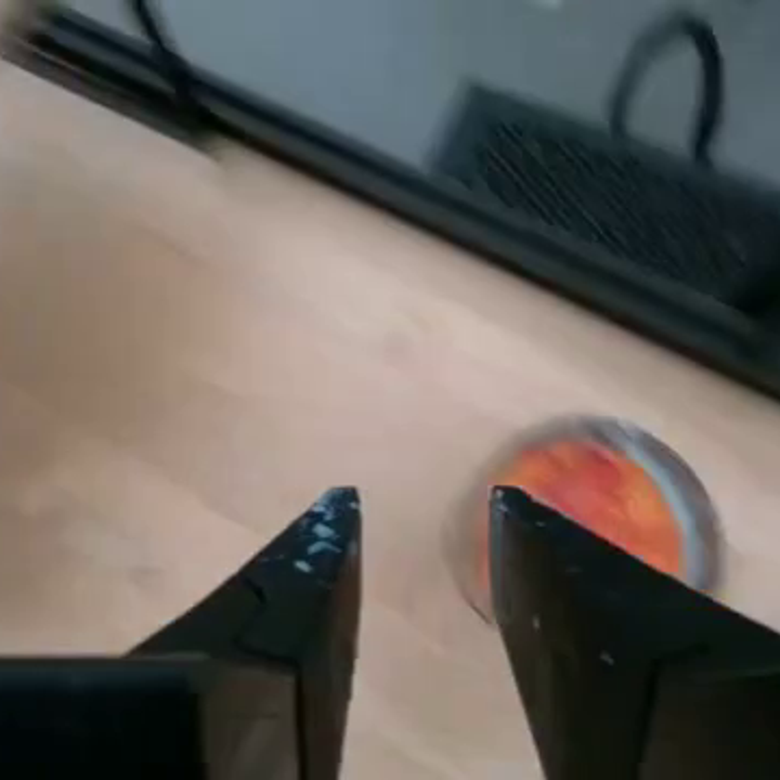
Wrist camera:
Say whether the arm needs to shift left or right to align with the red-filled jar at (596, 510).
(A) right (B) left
(A)
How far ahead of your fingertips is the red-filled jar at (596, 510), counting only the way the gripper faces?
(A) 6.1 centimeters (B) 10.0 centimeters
(B)
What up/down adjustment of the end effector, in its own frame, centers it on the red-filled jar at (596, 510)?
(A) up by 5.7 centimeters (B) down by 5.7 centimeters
(B)
